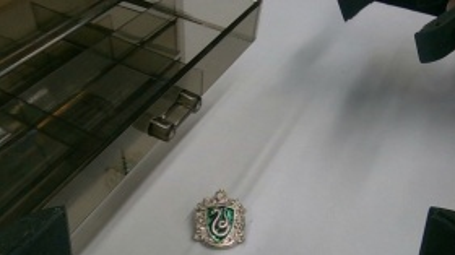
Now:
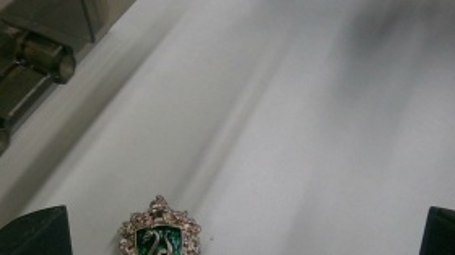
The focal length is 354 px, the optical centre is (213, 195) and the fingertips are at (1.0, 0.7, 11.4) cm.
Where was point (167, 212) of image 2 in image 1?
[226, 198]
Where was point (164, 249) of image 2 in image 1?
[223, 220]
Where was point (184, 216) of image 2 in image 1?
[236, 202]
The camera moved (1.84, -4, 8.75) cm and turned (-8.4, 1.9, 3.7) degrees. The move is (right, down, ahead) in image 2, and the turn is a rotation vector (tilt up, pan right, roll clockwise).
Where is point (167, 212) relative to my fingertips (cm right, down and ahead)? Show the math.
Same point in image 1: (226, 198)
Lens distortion: small
Without the rotation = (226, 198) rotated by (8.4, -1.9, -3.7) degrees = (213, 145)
Parallax in y = 145 - 212 = -67 px
Pixels from centre = 145 - 195 = -50 px
Depth = (focal length × move down - pixels from centre × move ahead) / parallax = (354 × (-4) - (-50) × 8.75) / (-67) = (-1416 - (-437.5)) / (-67) = -978.5 / (-67) = 14.6 cm
Right of the camera = (x - centre x) × depth / focal length = (167 - 213) × 14.6 / 354 = -1.9 cm
Down from the camera = (y - centre y) × depth / focal length = (212 - 195) × 14.6 / 354 = 0.7 cm
Offset = (right, down, depth) - fingertips = (-1.9, 0.7, 14.6) - (1.0, 0.7, 11.4) = (-2.9, 0.0, 3.2) cm
Between the fingers? no
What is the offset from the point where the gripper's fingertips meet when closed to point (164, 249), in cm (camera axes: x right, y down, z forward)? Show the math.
Same point in image 1: (223, 220)
Lens distortion: small
Without the rotation = (223, 220) rotated by (8.4, -1.9, -3.7) degrees = (211, 168)
Parallax in y = 168 - 249 = -81 px
Pixels from centre = 168 - 195 = -27 px
Depth = (focal length × move down - pixels from centre × move ahead) / parallax = (354 × (-4) - (-27) × 8.75) / (-81) = (-1416 - (-236.25)) / (-81) = -1179.75 / (-81) = 14.6 cm
Right of the camera = (x - centre x) × depth / focal length = (164 - 213) × 14.6 / 354 = -2.0 cm
Down from the camera = (y - centre y) × depth / focal length = (249 - 195) × 14.6 / 354 = 2.2 cm
Offset = (right, down, depth) - fingertips = (-2.0, 2.2, 14.6) - (1.0, 0.7, 11.4) = (-3.0, 1.5, 3.2) cm
Between the fingers? no
